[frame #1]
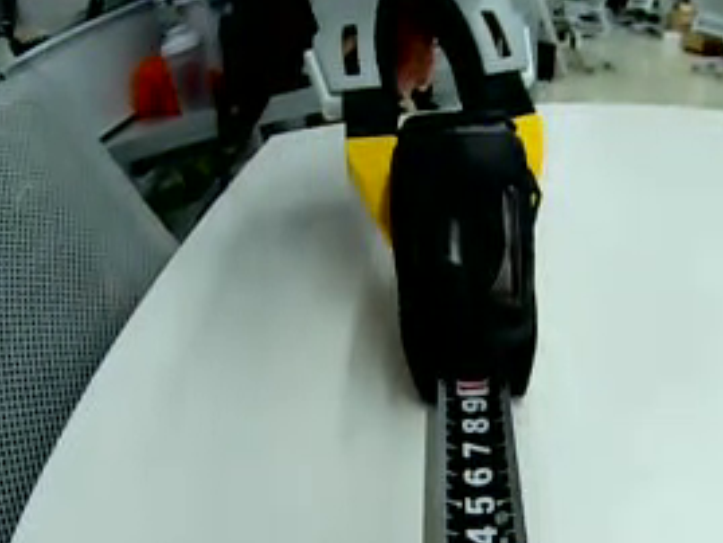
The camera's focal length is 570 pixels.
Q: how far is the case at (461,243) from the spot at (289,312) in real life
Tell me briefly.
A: Estimated: 3.8 inches.
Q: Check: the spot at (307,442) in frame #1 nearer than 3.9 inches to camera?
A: no
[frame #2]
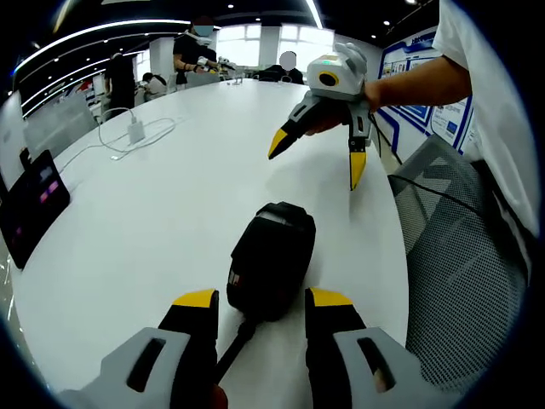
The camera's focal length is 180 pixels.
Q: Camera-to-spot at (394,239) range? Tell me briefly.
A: Around 8.2 inches.
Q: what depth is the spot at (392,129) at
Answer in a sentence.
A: It's roughly 94.7 inches from the lens.
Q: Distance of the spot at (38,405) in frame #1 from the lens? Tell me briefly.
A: Maybe 9.4 inches.
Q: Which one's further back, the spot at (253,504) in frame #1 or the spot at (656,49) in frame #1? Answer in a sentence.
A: The spot at (656,49) in frame #1 is further.
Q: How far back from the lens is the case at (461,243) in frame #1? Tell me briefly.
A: Maybe 6.7 inches.
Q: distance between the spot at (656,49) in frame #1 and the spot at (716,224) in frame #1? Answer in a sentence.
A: I'd say 176.2 inches.
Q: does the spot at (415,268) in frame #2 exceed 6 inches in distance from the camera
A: yes
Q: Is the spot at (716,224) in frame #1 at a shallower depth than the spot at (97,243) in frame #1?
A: yes
